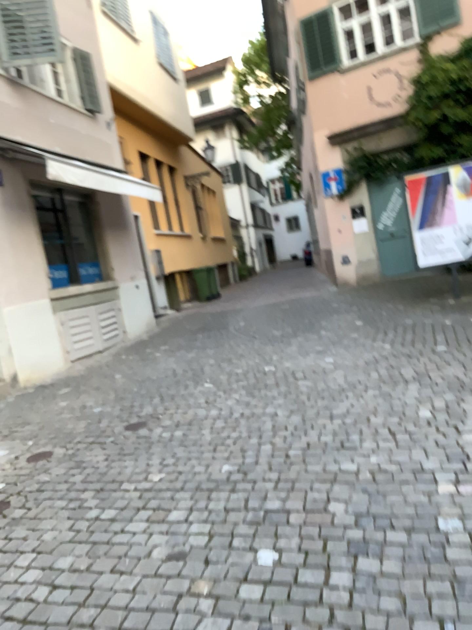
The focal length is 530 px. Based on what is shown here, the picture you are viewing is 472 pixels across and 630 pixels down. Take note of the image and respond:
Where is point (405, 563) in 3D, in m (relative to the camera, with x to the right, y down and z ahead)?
(0.69, 1.03, 2.15)

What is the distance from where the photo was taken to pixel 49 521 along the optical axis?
2.90m

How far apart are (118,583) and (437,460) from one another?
1831mm

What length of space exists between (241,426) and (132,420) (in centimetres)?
101

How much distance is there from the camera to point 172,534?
2576 mm

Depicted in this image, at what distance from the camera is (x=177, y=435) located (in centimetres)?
395

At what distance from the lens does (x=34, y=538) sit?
8.96 ft

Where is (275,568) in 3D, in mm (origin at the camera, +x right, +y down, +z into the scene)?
(168, 1083, 2207)

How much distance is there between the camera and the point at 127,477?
131 inches

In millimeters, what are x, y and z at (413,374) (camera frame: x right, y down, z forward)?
(1533, 567, 4562)

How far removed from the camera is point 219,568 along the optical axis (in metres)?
2.25

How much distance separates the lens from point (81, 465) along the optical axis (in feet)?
12.0

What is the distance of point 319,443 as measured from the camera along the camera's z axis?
11.3 feet

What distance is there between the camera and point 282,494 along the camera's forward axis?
2.83 m

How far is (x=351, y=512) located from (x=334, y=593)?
593 millimetres
